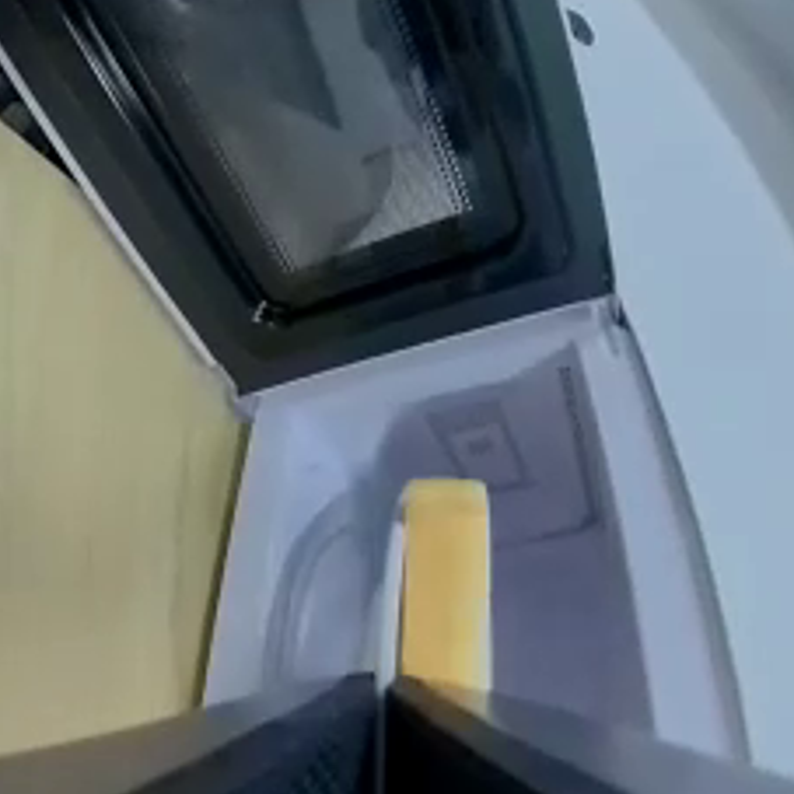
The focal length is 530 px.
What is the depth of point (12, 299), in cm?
21.0
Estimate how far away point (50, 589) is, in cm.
20.4
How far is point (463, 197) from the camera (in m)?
0.252
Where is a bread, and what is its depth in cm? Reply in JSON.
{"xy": [445, 564], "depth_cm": 12.6}
